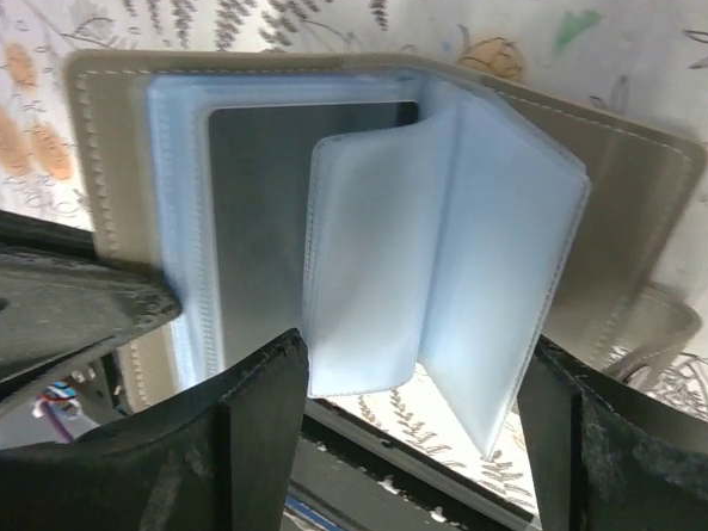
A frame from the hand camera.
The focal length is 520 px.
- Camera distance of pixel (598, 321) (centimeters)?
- 14.5 cm
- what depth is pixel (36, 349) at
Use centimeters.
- 13.0 cm
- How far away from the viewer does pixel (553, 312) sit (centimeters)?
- 15.2 cm
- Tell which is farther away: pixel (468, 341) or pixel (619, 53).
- pixel (468, 341)
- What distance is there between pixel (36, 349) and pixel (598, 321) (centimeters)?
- 14.7 cm
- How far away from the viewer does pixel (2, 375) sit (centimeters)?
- 13.1 cm
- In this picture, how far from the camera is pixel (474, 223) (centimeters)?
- 12.5 cm
